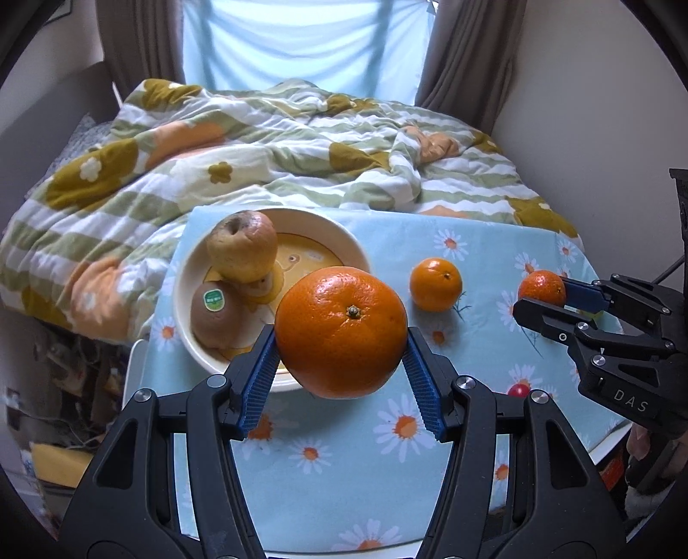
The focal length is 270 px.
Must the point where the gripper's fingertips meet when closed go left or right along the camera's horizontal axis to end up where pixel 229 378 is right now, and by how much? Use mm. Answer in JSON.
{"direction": "left", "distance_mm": 38}

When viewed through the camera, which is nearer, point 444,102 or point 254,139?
point 254,139

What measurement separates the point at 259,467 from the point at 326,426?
2.84 inches

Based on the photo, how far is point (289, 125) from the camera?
2.530ft

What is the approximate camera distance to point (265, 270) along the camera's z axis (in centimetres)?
24.5

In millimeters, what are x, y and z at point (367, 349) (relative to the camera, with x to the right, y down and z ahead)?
(9, 31, 91)

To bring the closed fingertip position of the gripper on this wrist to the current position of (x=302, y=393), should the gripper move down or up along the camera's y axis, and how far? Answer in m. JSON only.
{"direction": "down", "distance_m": 0.082}

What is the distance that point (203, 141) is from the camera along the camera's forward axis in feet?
2.183

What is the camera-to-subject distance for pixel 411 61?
3.677 feet

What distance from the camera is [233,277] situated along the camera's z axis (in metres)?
0.233

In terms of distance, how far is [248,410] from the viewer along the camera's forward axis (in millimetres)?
69

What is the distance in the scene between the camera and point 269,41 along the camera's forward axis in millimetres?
968

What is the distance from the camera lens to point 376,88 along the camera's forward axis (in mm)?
1253

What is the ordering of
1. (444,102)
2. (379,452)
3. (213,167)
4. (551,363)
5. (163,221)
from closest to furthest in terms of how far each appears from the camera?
(379,452), (551,363), (163,221), (213,167), (444,102)

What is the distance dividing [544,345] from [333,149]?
2.166 ft

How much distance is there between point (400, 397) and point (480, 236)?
0.268 meters

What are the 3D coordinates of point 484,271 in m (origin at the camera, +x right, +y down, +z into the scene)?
(0.194, 0.012, 0.325)

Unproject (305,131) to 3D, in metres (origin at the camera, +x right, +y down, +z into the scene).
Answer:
(-0.115, -0.401, 0.739)

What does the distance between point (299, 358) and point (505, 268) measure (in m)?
0.349

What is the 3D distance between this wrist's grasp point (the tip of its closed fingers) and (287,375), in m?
0.110

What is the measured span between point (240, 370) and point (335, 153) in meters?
0.684

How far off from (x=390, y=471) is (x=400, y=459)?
1.5 cm

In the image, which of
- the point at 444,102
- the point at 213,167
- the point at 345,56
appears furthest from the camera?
the point at 444,102

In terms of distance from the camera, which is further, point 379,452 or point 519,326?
point 519,326

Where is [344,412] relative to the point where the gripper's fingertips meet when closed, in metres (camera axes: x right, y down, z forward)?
(0.002, 0.099, 0.079)

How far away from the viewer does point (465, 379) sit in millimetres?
76

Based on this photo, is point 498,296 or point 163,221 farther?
point 163,221
